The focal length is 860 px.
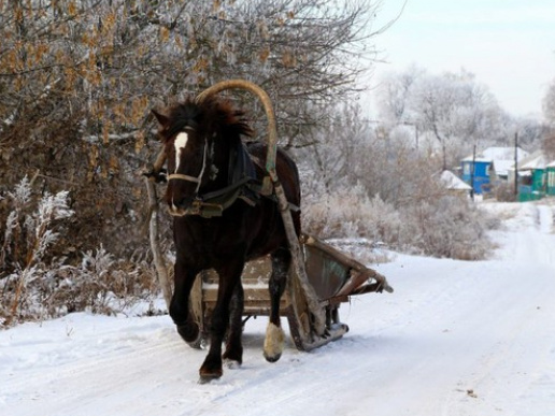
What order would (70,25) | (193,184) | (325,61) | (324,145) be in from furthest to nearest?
1. (324,145)
2. (325,61)
3. (70,25)
4. (193,184)

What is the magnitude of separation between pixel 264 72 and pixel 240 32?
831 millimetres

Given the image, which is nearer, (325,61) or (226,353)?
(226,353)

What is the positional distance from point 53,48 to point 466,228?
92.6 feet

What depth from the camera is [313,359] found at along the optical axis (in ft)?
25.2

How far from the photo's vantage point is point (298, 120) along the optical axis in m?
15.0

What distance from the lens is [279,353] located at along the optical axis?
7.37 m

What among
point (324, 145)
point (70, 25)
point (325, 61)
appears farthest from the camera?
point (324, 145)

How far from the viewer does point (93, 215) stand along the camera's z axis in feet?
41.1

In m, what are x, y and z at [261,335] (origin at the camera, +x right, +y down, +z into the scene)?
(-0.17, 1.36, 9.07)

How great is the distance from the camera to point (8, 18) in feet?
36.0

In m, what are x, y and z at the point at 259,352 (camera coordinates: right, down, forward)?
(-0.17, 1.35, 8.02)

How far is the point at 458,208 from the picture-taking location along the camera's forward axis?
4006cm

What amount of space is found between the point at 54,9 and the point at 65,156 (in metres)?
2.23

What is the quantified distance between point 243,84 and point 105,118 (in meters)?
4.56

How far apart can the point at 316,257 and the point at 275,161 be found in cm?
125

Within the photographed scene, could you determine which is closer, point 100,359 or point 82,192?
point 100,359

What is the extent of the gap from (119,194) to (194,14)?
2872 millimetres

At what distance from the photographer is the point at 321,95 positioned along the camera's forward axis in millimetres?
14747

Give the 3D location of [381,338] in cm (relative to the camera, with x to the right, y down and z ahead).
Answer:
(110, 139, 918)

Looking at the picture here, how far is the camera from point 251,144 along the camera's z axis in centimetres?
807

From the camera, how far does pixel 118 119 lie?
38.0ft
